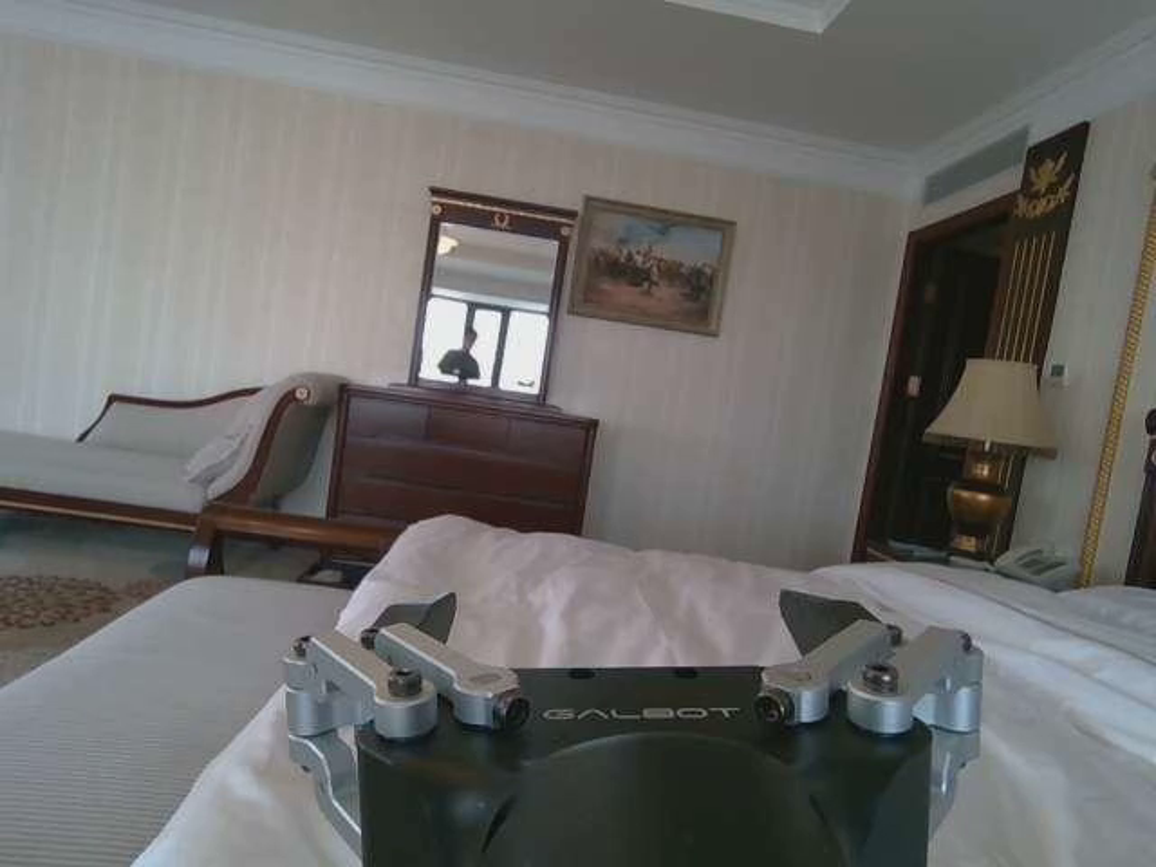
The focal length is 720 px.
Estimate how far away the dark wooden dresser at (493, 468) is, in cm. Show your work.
Physical span ≈ 113.9 cm
Edge pixels: (335, 450), (588, 479)
Span in the image = √((588 − 335)² + (479 − 450)²) = 255 px
Depth = focal length × physical span ÷ span in the image = 720 × 113.9 ÷ 255 = 321.6 cm
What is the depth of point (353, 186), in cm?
355.1
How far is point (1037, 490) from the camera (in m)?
2.65
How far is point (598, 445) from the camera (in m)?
3.78
